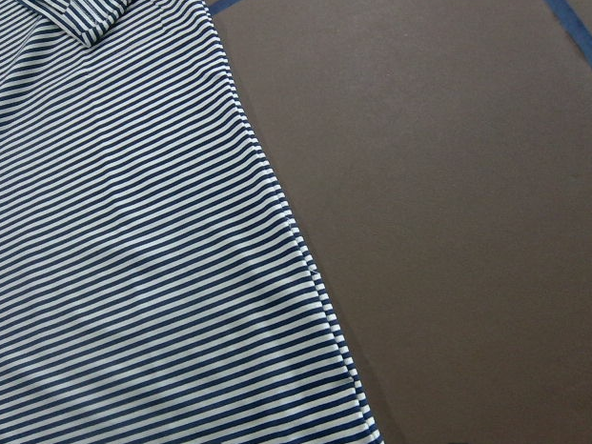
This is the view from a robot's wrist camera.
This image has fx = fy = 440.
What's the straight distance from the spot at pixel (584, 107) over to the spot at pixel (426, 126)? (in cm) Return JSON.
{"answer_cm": 8.5}
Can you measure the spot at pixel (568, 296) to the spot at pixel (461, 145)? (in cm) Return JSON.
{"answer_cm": 9.9}
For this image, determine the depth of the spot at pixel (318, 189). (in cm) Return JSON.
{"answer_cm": 27.6}
